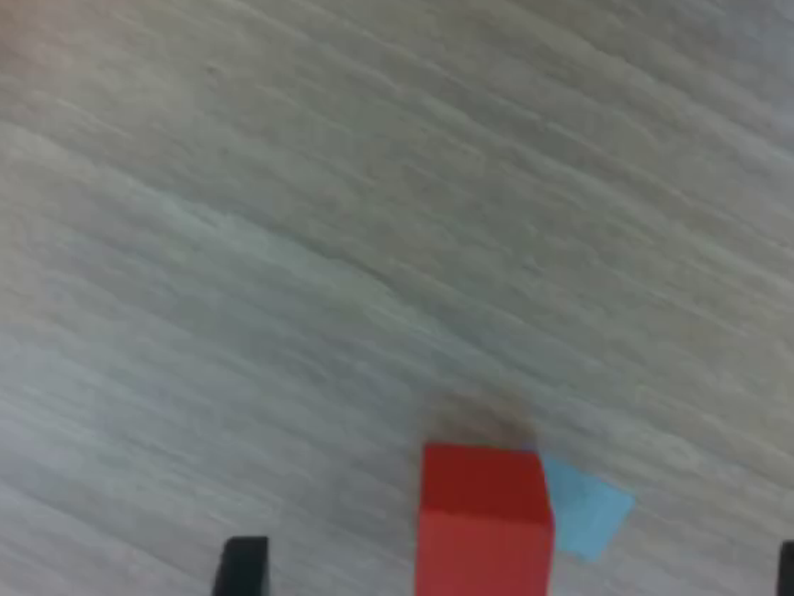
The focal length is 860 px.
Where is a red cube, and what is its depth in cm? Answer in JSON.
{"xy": [487, 521], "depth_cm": 16.2}
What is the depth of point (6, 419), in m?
0.20
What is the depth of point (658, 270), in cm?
17.1
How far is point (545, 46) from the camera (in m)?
0.16
